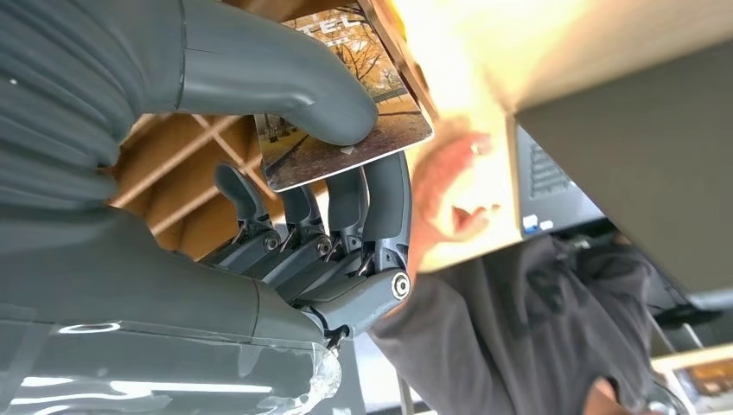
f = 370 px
Depth-wise, point (x=629, y=397) exceeds point (x=614, y=201) by 35.1 centimeters.
The direct distance between point (x=578, y=264) and point (x=613, y=195) works out to 66.9 centimeters.
In the depth comparison of point (x=404, y=333) and point (x=578, y=264), the closer one is point (x=404, y=333).
Point (x=629, y=397) and point (x=614, y=201) sit about 52.0 centimeters from each other.
Between point (x=492, y=164) and point (x=636, y=385), the one that comes first in depth is point (x=492, y=164).
From the lens, point (x=613, y=195) is about 20.4 centimeters away.
